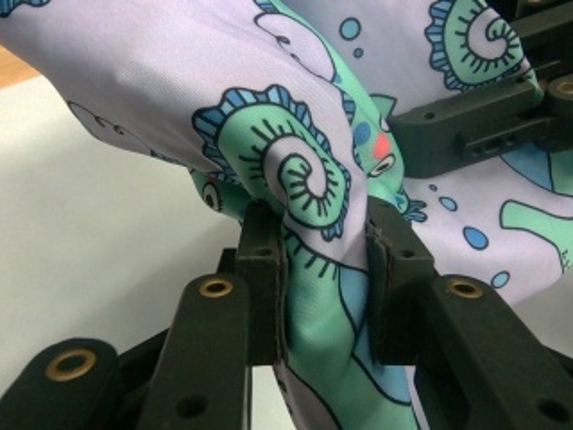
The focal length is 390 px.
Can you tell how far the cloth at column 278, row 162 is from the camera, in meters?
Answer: about 0.071 meters
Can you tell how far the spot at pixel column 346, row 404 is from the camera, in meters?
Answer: about 0.076 meters
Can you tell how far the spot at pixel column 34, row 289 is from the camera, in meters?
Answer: about 0.234 meters
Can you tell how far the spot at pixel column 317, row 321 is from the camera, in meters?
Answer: about 0.074 meters
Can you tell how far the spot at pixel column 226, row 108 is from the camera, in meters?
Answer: about 0.069 meters
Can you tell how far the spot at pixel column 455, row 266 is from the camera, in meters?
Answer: about 0.106 meters
